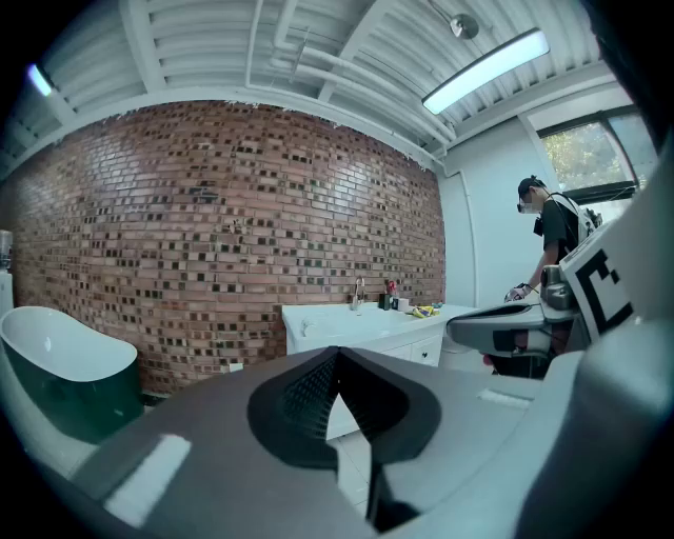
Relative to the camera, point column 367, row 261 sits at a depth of 126.8 centimetres.
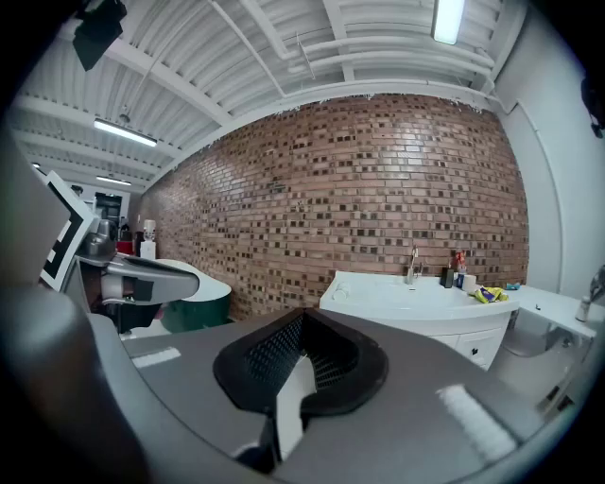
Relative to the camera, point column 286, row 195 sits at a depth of 120.8 centimetres.
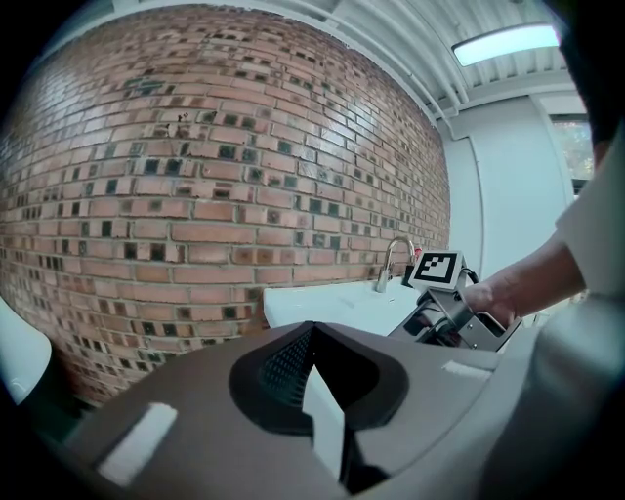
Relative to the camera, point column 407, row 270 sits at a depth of 74.2 centimetres.
